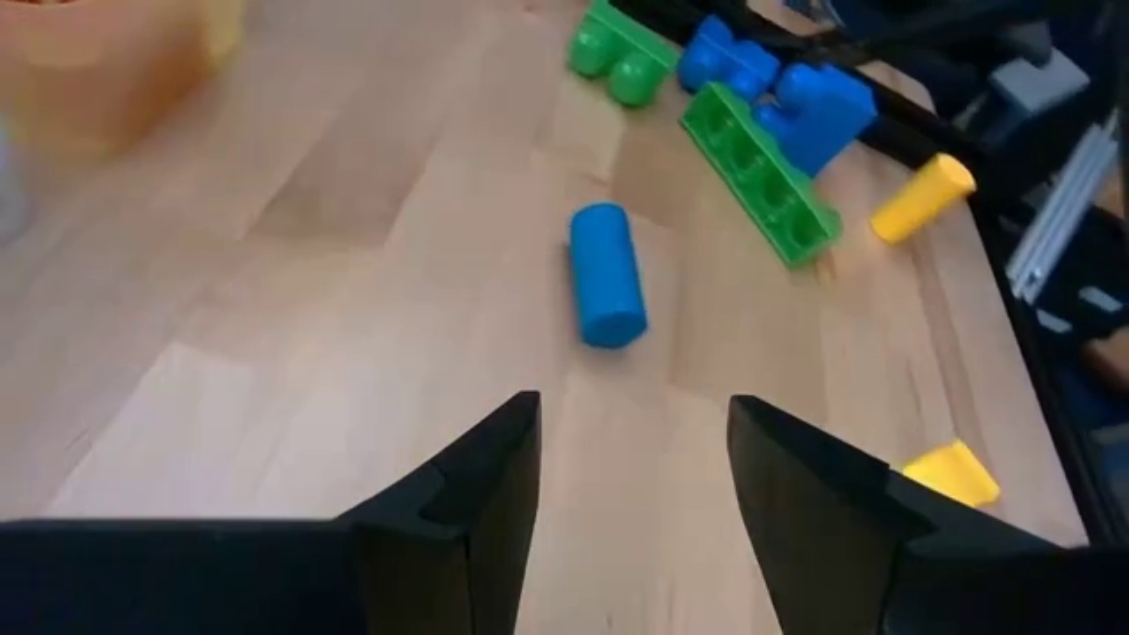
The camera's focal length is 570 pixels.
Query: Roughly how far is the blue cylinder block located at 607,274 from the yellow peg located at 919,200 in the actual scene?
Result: 26.5 centimetres
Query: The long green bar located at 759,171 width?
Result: 3.6 centimetres
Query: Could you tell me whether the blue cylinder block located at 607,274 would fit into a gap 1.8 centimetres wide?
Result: No
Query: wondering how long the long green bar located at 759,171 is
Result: 12.8 centimetres
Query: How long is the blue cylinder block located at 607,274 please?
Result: 6.9 centimetres
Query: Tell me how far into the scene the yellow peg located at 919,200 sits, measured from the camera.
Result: 38.2 centimetres
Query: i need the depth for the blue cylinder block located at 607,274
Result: 24.7 centimetres
